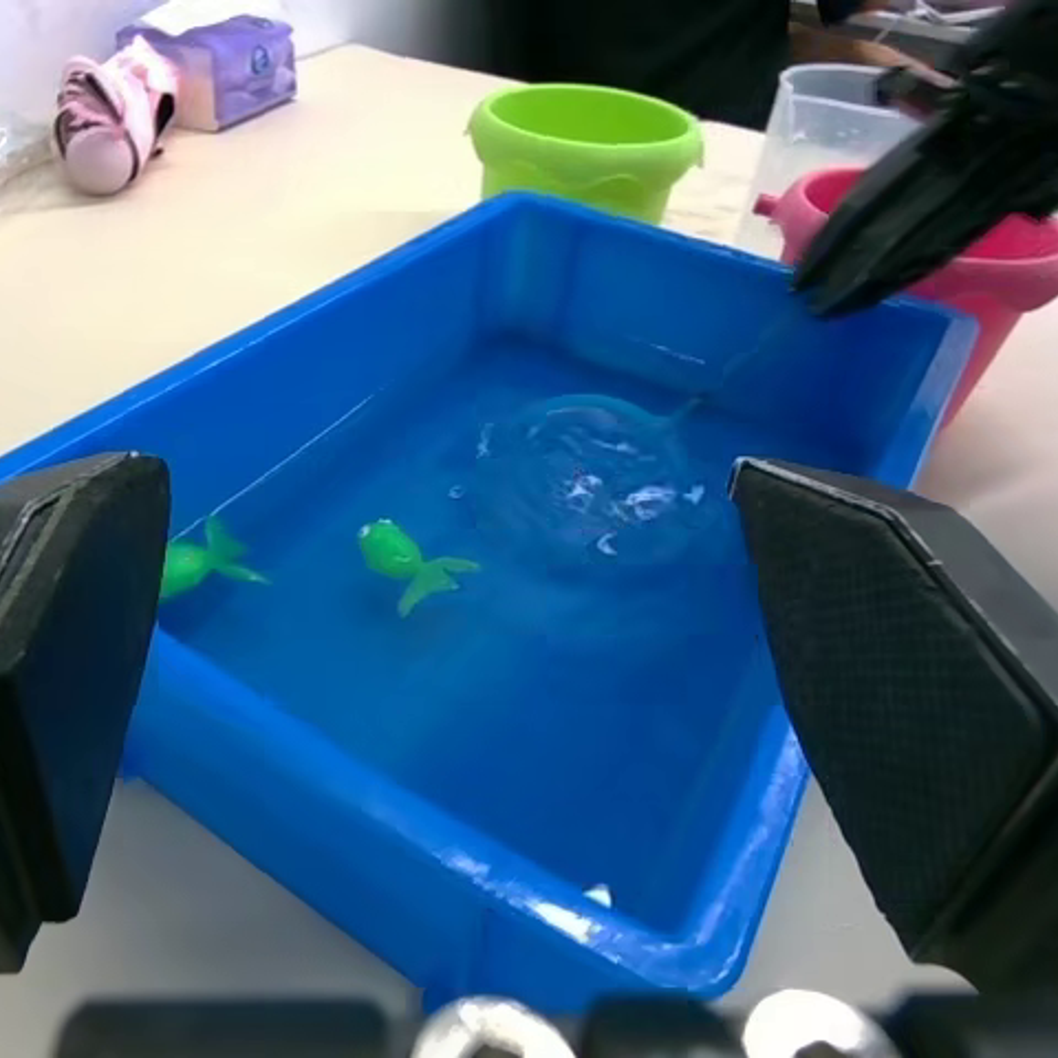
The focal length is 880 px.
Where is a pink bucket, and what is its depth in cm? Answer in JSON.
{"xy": [1026, 263], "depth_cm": 30.8}
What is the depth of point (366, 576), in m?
0.297
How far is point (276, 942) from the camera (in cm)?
20.8
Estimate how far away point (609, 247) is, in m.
0.372
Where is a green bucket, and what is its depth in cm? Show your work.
Position in the image: (609, 148)
Edge pixels: (471, 131), (695, 165)
Apparent span = sqrt((695 - 471)**2 + (165 - 131)**2) = 227 px
True span ~ 11.4 cm
Depth = focal length * true span / apparent span = 880 * 11.4 / 227 = 44.2 cm
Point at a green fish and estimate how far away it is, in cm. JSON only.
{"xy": [389, 549], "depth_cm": 29.3}
